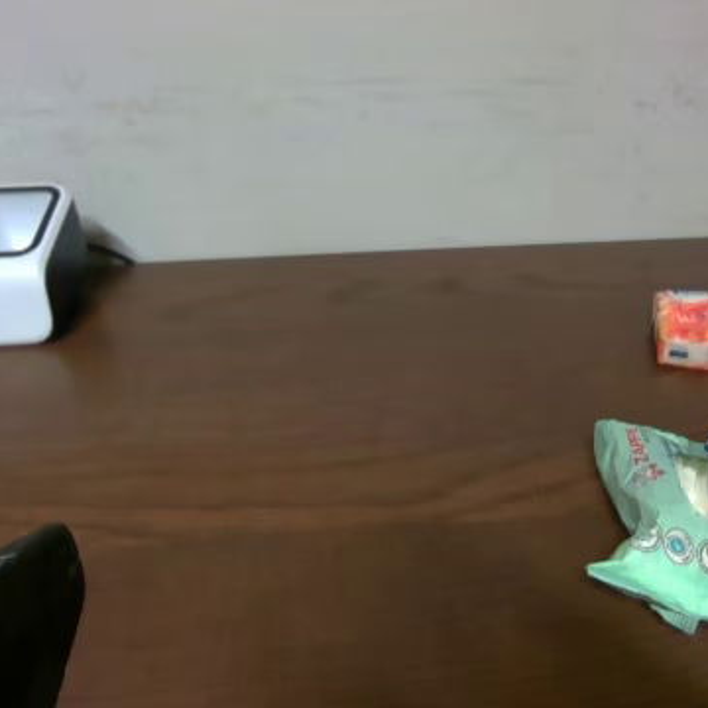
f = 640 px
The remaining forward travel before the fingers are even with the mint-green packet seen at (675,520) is 14.6 cm.
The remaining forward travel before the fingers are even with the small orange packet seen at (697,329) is 33.5 cm.
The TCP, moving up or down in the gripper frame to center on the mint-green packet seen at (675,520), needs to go 10.7 cm down.
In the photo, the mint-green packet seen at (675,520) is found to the right of the gripper.
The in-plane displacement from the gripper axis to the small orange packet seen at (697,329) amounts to 20.3 cm right and 9.7 cm down.
